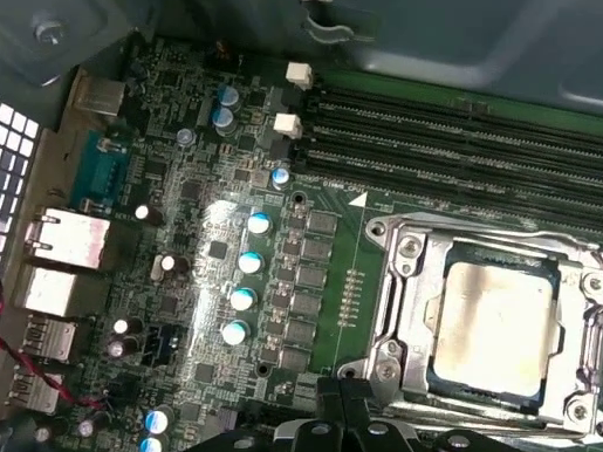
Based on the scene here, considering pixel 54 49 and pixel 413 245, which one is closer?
pixel 54 49

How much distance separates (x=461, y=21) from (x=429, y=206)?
67 mm

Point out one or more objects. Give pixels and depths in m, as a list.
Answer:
- cpu [492,326]: 0.167 m

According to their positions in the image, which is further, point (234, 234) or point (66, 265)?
point (234, 234)

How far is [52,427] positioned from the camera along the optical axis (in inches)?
6.58

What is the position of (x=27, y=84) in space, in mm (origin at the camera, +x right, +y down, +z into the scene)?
(-84, -43, 143)

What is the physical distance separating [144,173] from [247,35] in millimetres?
69

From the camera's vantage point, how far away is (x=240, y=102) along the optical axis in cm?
18.9

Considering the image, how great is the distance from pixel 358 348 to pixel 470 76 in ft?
0.382

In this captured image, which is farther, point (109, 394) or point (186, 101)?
point (186, 101)

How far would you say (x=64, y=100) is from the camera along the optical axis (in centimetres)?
16.2

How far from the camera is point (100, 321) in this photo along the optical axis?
7.04 inches

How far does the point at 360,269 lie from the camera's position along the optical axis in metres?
0.180

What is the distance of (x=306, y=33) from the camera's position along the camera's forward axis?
17.6cm

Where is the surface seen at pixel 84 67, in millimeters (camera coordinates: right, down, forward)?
(-78, -57, 166)

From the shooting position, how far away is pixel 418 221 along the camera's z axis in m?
0.177

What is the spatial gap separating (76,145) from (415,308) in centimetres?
13.9

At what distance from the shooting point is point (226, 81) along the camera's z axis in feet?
0.634
